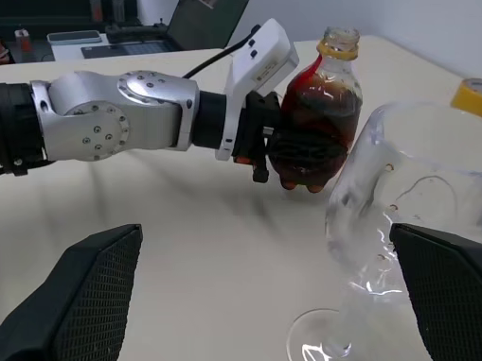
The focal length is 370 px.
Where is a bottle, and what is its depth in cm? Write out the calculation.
Location: (322, 100)
Endpoints: (301, 184), (342, 29)
Size in pixels = √((342 − 301)² + (184 − 29)²) = 160 px
Real size ≈ 14.0 cm
Distance from the camera = focal length × real size / size in pixels = 370 × 14.0 / 160 = 32.4 cm
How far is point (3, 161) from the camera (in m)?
0.271
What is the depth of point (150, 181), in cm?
39.1
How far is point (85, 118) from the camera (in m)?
0.272
